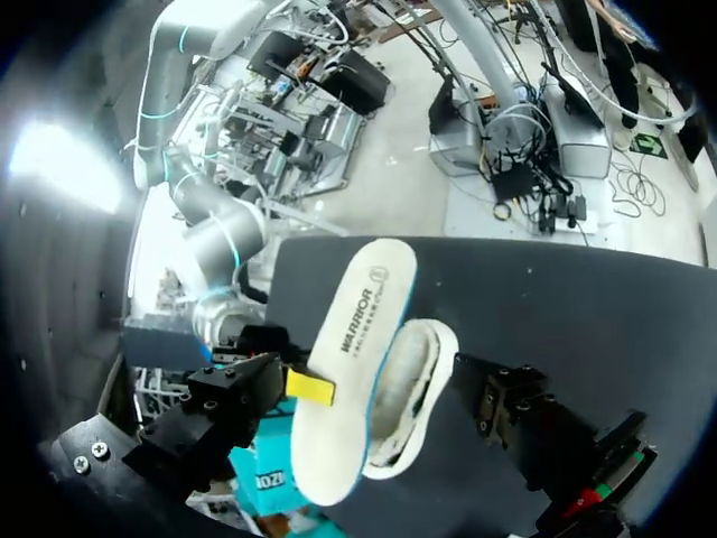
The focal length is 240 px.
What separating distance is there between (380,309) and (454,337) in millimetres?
156

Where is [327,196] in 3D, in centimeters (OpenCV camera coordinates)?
(-32.9, -68.4, 195.6)

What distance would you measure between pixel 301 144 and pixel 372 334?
234.0 centimetres

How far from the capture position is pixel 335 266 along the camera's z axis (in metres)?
0.488

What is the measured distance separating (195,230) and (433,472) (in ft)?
1.654

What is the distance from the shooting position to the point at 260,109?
148.9 centimetres

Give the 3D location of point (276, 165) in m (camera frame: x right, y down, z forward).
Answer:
(-1.196, -1.475, 2.761)

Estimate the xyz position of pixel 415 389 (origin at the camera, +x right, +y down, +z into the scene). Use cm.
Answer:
(5.4, 12.4, 23.4)

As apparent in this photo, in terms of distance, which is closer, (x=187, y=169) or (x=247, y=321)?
(x=247, y=321)

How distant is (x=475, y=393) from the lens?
7.9 cm

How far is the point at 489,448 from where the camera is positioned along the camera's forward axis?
206 millimetres

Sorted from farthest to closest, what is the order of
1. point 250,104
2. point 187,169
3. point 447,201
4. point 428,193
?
point 250,104 > point 428,193 > point 447,201 > point 187,169

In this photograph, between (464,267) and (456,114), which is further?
(456,114)

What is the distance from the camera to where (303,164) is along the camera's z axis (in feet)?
6.803

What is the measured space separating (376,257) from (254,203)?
123.2 centimetres

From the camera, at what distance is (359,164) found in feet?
5.731

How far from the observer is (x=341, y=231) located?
5.380ft

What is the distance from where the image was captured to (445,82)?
2.324 ft

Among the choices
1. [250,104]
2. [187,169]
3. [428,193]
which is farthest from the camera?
[250,104]

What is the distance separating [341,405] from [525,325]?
21.4cm

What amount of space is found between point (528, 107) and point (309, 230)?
153.7 centimetres

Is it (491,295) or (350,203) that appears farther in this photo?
(350,203)

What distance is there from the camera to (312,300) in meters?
0.525
